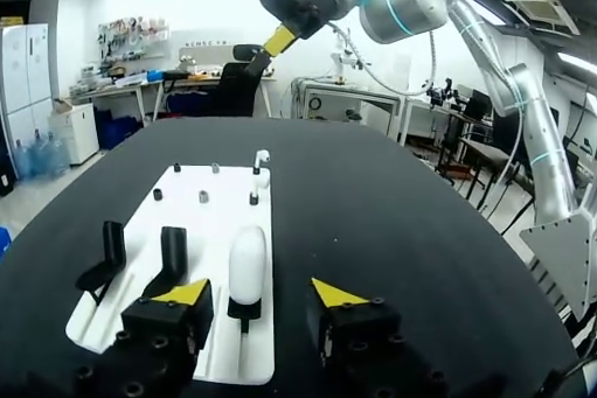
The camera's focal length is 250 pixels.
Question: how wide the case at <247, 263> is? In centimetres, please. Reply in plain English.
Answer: Just about 2.3 cm.

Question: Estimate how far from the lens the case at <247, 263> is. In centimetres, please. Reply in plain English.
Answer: About 14.2 cm.

